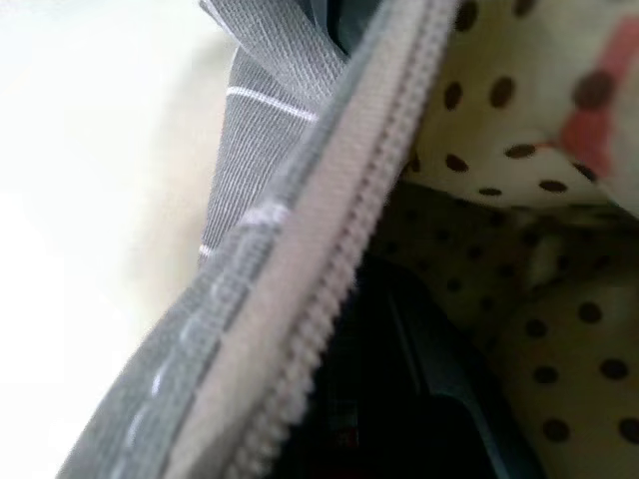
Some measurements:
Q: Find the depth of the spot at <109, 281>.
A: around 13.0 cm
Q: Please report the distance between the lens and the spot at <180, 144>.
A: around 14.4 cm
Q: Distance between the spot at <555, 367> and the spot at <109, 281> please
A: around 12.6 cm
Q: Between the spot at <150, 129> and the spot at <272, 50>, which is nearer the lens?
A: the spot at <272, 50>
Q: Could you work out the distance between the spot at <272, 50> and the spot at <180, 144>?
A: around 7.1 cm
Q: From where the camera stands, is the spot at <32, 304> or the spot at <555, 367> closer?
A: the spot at <555, 367>
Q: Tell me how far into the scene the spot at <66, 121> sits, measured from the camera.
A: around 14.0 cm
